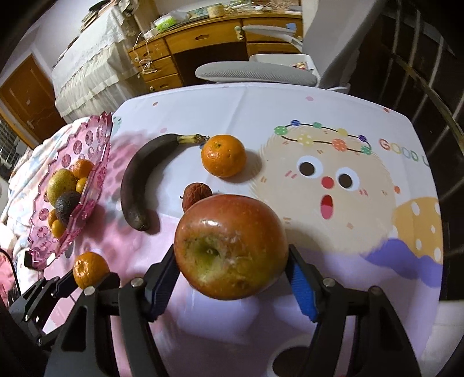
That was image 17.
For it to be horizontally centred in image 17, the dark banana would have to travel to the right.
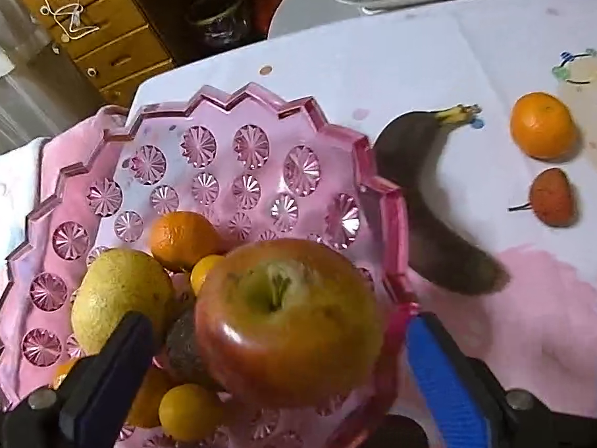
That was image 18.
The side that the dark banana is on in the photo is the right.
